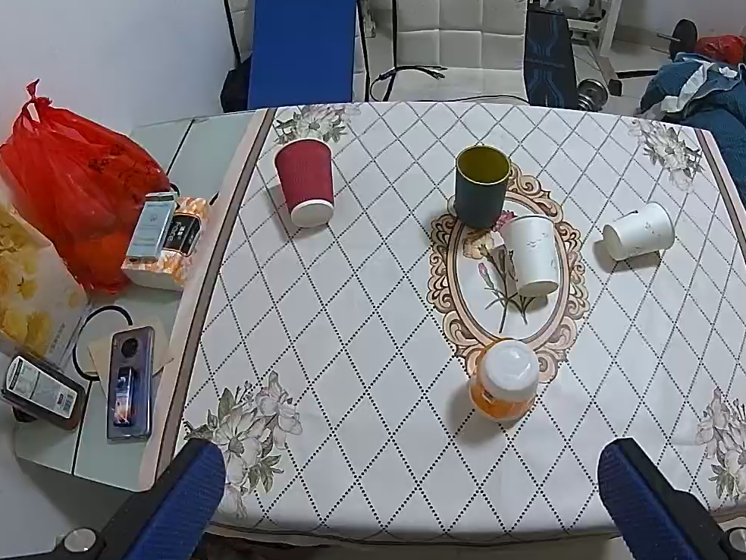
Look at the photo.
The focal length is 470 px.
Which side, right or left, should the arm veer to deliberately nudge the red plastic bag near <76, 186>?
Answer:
left
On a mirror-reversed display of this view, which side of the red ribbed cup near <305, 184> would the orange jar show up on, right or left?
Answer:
left
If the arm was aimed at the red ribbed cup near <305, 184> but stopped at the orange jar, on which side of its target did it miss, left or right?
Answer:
right
